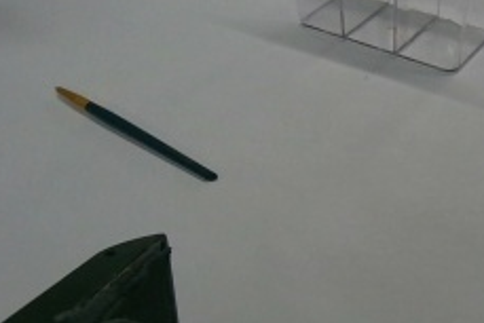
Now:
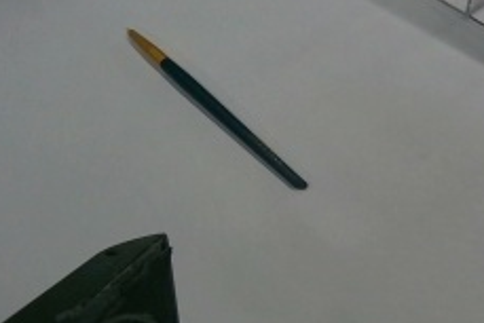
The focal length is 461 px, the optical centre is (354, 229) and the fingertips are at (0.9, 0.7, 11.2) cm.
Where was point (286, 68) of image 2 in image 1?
[195, 96]
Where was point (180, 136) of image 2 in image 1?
[105, 159]
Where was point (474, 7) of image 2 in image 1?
[349, 31]
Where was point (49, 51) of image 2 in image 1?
out of view
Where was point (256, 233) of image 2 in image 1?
[175, 219]
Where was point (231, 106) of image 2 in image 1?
[150, 130]
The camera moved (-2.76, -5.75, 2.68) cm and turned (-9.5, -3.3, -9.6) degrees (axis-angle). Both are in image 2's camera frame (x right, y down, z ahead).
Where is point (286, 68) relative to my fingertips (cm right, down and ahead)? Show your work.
Same point in image 1: (195, 96)
Lens distortion: small
Without the rotation = (195, 96) rotated by (9.5, 3.3, 9.6) degrees = (246, -13)
Shift in y = -13 - 68 = -81 px
Pixels from centre = -13 - 229 = -242 px
Depth = (focal length × move down - pixels from centre × move ahead) / shift = (461 × (-5.75) - (-242) × 2.68) / (-81) = (-2650.75 - (-648.56)) / (-81) = -2002.19 / (-81) = 24.7 cm
Right of the camera = (x - centre x) × depth / focal length = (286 - 354) × 24.7 / 461 = -3.6 cm
Down from the camera = (y - centre y) × depth / focal length = (68 - 229) × 24.7 / 461 = -8.6 cm
From the fingertips = (right, down, depth) - fingertips = (-3.6, -8.6, 24.7) - (0.9, 0.7, 11.2) = (-4.5, -9.3, 13.5) cm
If I closed now, would that point be between the fingertips? no
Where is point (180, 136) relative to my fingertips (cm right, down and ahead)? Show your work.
Same point in image 1: (105, 159)
Lens distortion: small
Without the rotation = (105, 159) rotated by (9.5, 3.3, 9.6) degrees = (149, 42)
Shift in y = 42 - 136 = -94 px
Pixels from centre = 42 - 229 = -187 px
Depth = (focal length × move down - pixels from centre × move ahead) / shift = (461 × (-5.75) - (-187) × 2.68) / (-94) = (-2650.75 - (-501.16)) / (-94) = -2149.59 / (-94) = 22.9 cm
Right of the camera = (x - centre x) × depth / focal length = (180 - 354) × 22.9 / 461 = -8.6 cm
Down from the camera = (y - centre y) × depth / focal length = (136 - 229) × 22.9 / 461 = -4.6 cm
From the fingertips = (right, down, depth) - fingertips = (-8.6, -4.6, 22.9) - (0.9, 0.7, 11.2) = (-9.5, -5.3, 11.7) cm
If I closed now, would that point be between the fingertips? no
